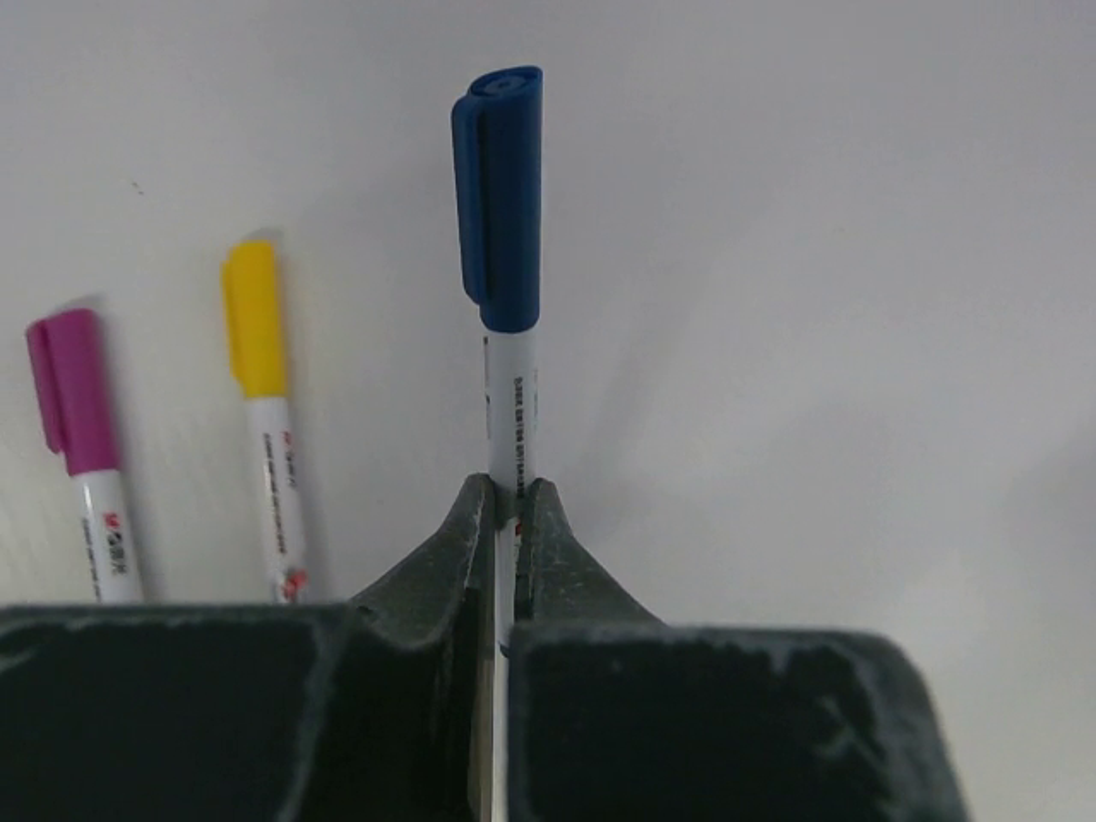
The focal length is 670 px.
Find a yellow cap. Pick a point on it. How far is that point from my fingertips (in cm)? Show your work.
Where the fingertips would meet: at (551, 500), depth ≈ 14.9 cm
Yellow cap: at (249, 273), depth ≈ 17.5 cm
Forward = object depth - fingertip depth = 17.5 - 14.9 = 2.6 cm
Right of the fingertips ≈ -7.9 cm
Down from the fingertips ≈ -5.6 cm
Total distance = sqrt(forward^2 + right^2 + down^2) = sqrt(2.6^2 + (-7.9)^2 + (-5.6)^2) = 10.0 cm
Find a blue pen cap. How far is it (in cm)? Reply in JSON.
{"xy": [497, 119], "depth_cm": 9.1}
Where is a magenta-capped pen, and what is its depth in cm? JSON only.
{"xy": [62, 341], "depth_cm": 16.1}
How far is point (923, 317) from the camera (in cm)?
23.2
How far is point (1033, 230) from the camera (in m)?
0.25
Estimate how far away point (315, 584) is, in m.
0.18
